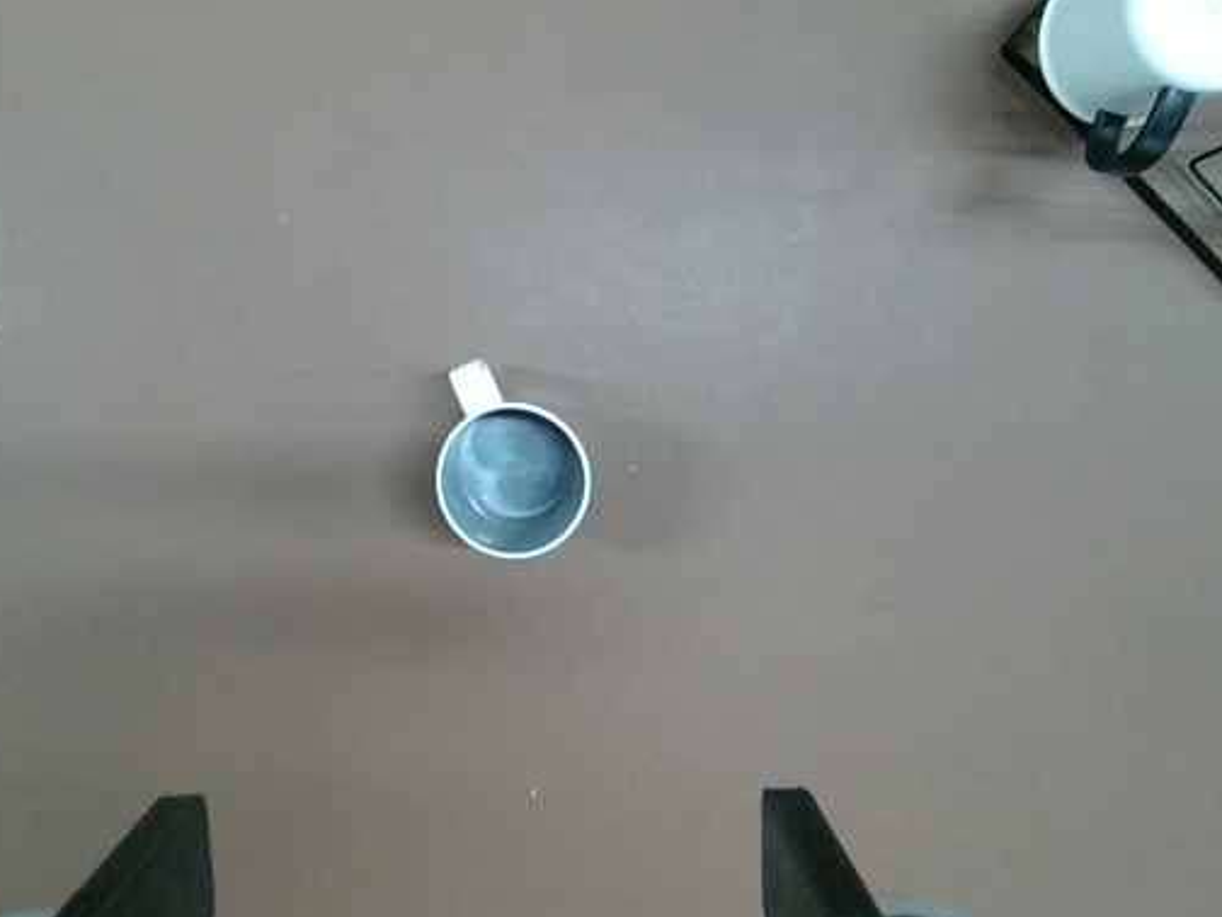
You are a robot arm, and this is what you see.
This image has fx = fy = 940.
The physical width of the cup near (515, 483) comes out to 8.9cm.
